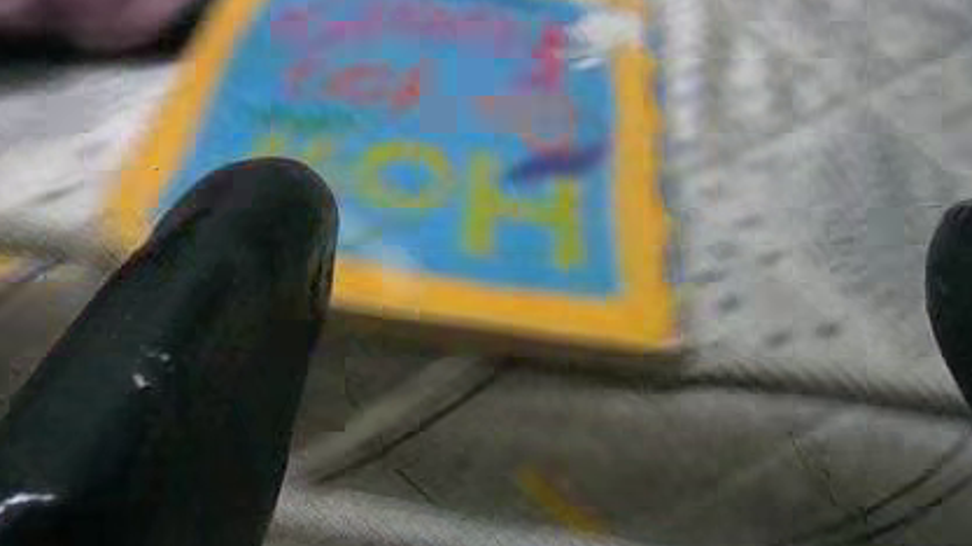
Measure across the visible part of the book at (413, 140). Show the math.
Physical size ≈ 16.0 cm
Edge pixels: (174, 92), (660, 191)
Apparent size = √((660 - 174)² + (191 - 92)²) = 496 px
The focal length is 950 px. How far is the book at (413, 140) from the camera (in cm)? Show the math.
Distance = focal length · physical size / apparent size = 950 · 16.0 / 496 = 30.6 cm
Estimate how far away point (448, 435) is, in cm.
28.0
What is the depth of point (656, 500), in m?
0.283
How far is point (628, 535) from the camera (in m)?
0.288
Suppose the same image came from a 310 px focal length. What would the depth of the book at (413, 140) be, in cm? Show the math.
Distance = focal length · physical size / apparent size = 310 · 16.0 / 496 = 10.0 cm
